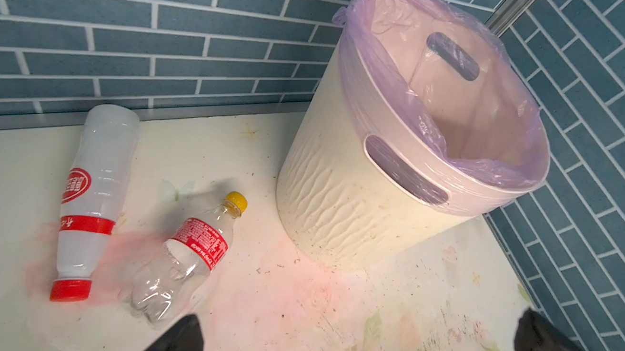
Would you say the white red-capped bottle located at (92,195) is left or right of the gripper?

left

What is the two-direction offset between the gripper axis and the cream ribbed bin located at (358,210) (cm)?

left 0.1 cm, down 13.8 cm

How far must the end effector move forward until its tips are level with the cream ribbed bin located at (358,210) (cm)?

~21.4 cm

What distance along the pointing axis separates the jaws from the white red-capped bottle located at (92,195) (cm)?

~22.3 cm

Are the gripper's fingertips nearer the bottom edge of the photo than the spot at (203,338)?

no

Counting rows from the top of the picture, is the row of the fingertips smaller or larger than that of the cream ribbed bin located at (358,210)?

larger

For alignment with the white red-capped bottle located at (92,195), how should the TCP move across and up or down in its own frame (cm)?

left 29.1 cm, down 12.4 cm

